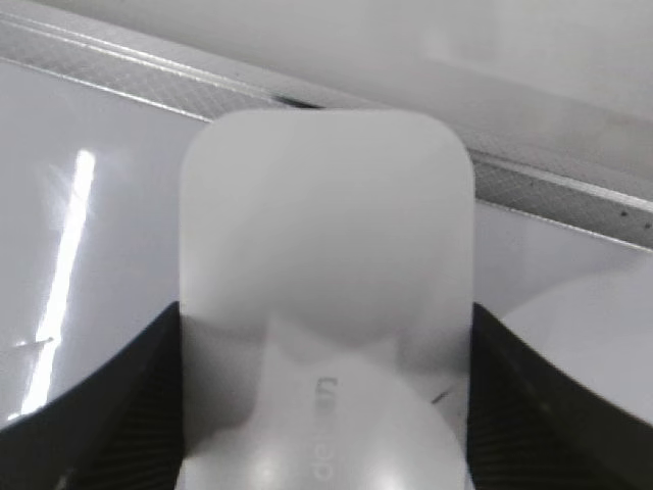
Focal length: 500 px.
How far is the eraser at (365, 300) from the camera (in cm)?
10.3
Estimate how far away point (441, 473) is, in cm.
10.4
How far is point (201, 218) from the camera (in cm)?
10.1
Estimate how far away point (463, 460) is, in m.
0.10
